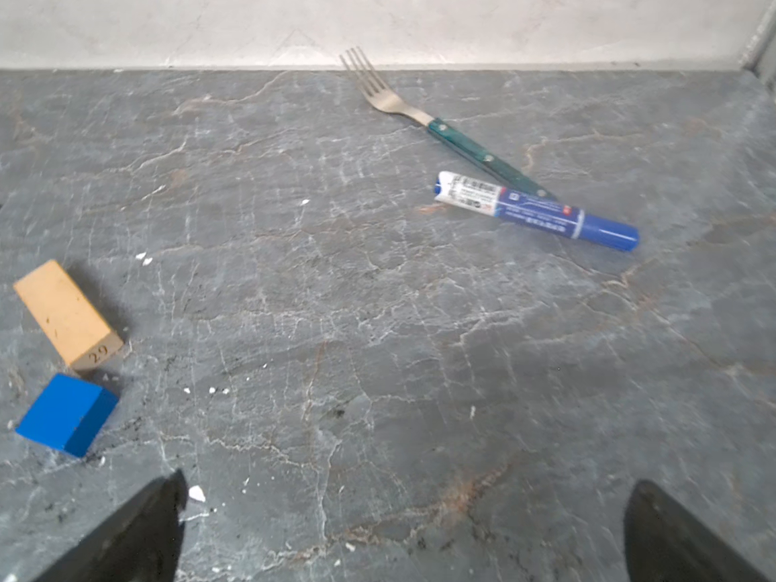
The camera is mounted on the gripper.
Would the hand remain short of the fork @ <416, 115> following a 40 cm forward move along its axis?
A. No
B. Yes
A
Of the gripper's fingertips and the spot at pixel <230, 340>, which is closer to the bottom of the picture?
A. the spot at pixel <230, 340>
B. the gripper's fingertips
B
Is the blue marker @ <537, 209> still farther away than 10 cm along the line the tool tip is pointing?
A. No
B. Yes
B
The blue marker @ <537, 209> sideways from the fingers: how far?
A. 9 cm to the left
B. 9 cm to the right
B
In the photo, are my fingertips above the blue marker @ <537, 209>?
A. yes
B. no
B
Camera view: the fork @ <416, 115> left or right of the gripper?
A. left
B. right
B
